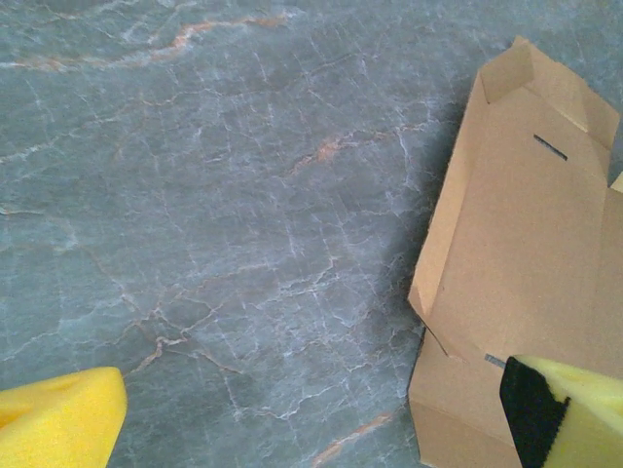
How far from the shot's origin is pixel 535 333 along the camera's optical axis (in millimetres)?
274

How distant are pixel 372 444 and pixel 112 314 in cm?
15.8

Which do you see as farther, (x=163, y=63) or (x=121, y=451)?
(x=163, y=63)

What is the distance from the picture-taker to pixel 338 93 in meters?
0.268

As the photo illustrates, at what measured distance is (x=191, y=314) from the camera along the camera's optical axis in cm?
20.1

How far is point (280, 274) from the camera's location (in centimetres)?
22.3

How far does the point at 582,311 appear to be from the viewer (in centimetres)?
29.6

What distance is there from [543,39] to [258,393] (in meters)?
0.408

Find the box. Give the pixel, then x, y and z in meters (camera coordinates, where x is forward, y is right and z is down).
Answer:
(526, 243), at (0.293, 0.169, 0.006)

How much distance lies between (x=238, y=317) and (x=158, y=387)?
0.169 ft

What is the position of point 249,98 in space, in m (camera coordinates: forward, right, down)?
(0.243, -0.036, -0.086)

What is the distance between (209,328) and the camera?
20.2cm

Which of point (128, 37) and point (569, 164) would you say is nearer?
point (128, 37)

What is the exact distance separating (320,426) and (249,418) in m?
0.040

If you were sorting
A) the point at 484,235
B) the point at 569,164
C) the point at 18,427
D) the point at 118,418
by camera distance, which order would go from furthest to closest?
the point at 569,164 → the point at 484,235 → the point at 118,418 → the point at 18,427

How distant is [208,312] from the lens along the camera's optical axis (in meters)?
0.204

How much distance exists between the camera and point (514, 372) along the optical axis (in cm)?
8.7

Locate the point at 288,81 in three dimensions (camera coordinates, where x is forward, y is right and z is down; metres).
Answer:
(0.256, -0.012, -0.103)
